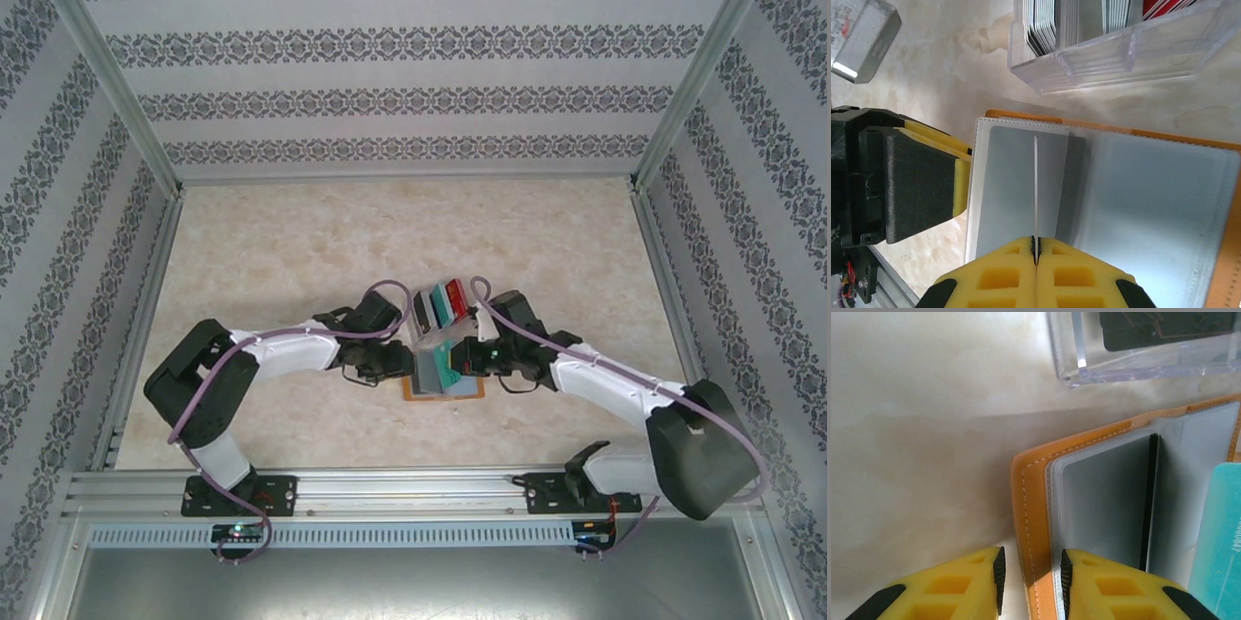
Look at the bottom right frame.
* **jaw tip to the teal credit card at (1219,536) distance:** 6.9 cm
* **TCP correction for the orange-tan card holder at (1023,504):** 0.3 cm left, then 2.5 cm up
